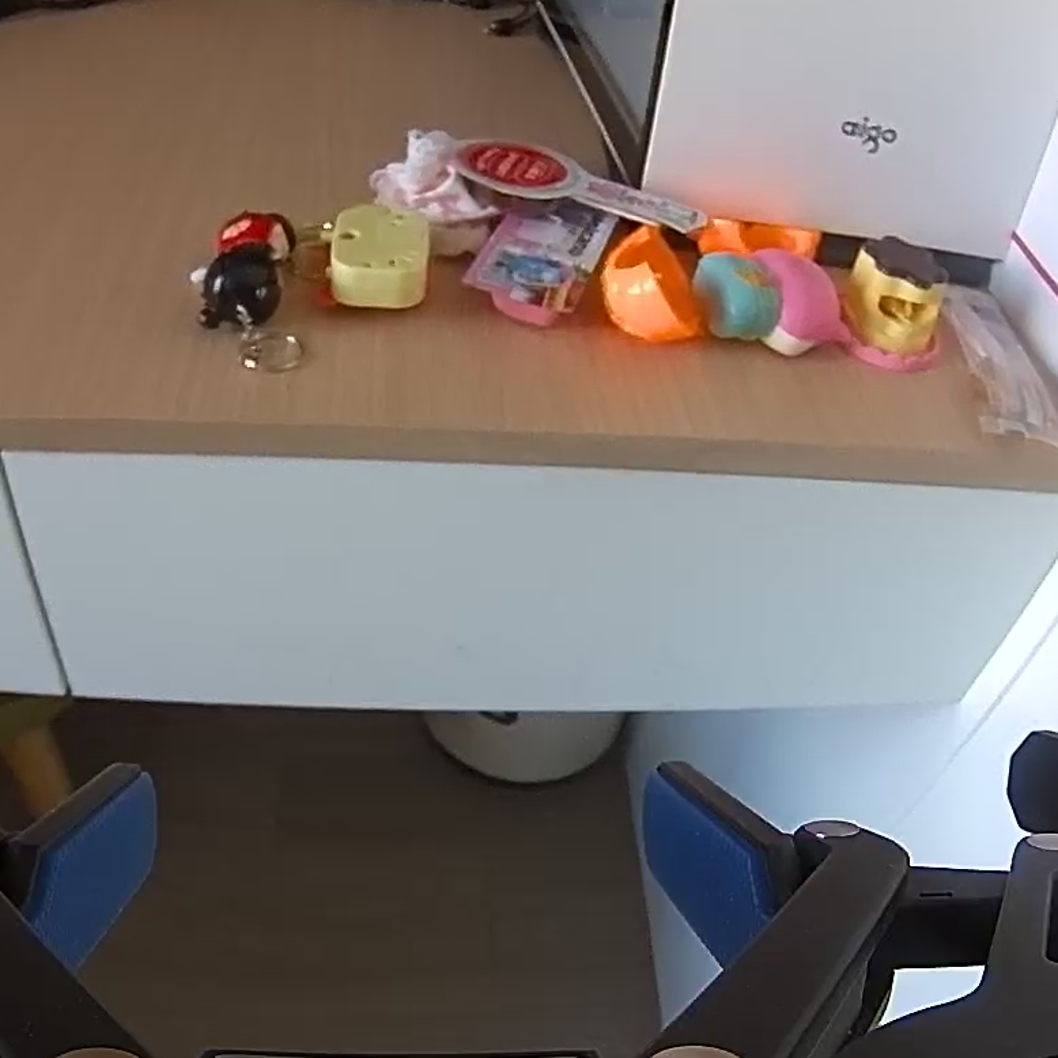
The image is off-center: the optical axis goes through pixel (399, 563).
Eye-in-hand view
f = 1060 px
1. Give the orange shell's coordinates in the camera frame, in centimetres, with axes x forward, y right, z down.
(38.6, 10.0, -10.3)
2. where is the black-and-red figure keychain relative to the camera? answer as x, y, z in centimetres, using x forward, y right, z down.
(38.8, -5.3, -10.5)
3. How many centimetres is the yellow-and-pink toy from the camera along each axis? The axes are x forward, y right, z down; give signed x, y, z.
(40.3, 22.0, -11.0)
